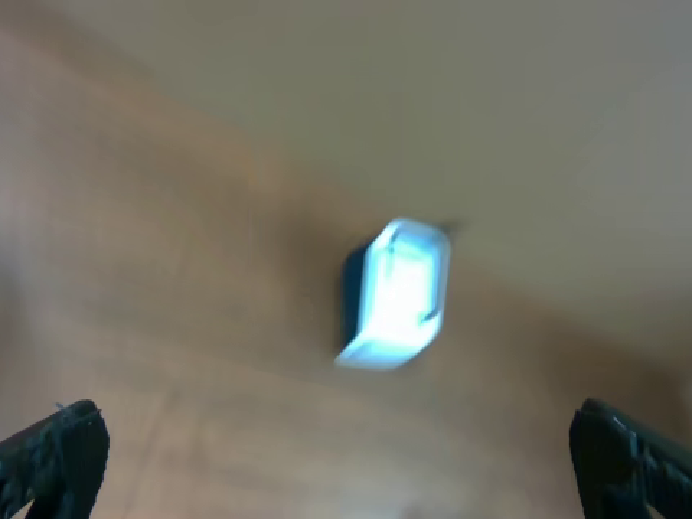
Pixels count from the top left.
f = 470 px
Tell me how wide the small white box-shaped barcode scanner is. A rough figure will do. Tell me briefly.
For the small white box-shaped barcode scanner, the width is 105 mm.

If I'm looking through this camera, how far away is the small white box-shaped barcode scanner? A rough figure will do. Tell me briefly.
The small white box-shaped barcode scanner appears at a camera distance of 429 mm.

